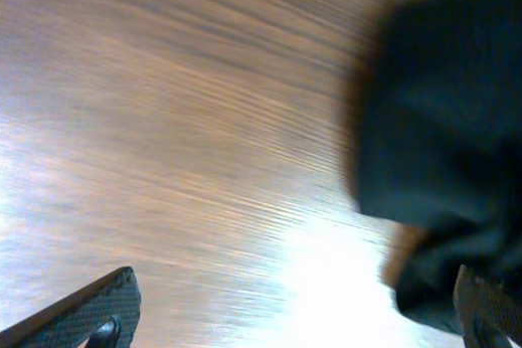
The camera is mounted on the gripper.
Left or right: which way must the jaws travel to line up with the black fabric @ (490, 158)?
right

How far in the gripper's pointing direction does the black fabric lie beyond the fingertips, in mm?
87 mm

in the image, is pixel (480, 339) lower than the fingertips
yes

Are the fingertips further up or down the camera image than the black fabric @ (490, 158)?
down

